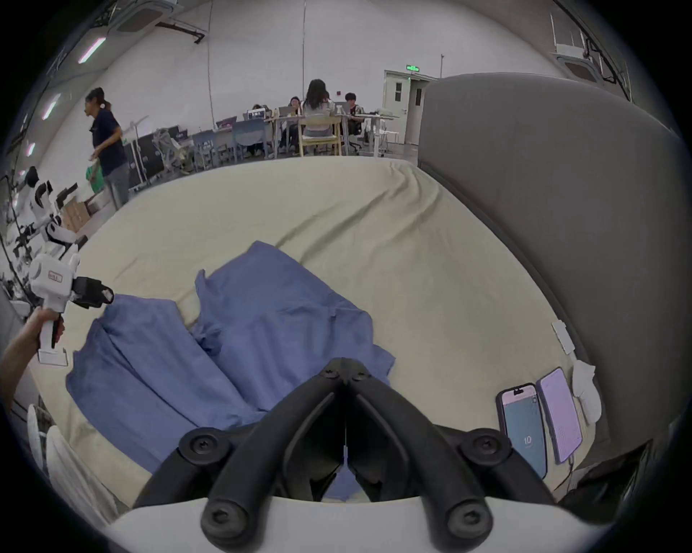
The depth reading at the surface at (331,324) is 0.280 m.
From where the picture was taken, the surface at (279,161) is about 1.056 m away.
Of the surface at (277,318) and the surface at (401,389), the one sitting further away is the surface at (277,318).
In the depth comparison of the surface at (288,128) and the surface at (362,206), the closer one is the surface at (362,206).
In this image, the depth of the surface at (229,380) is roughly 0.218 m.
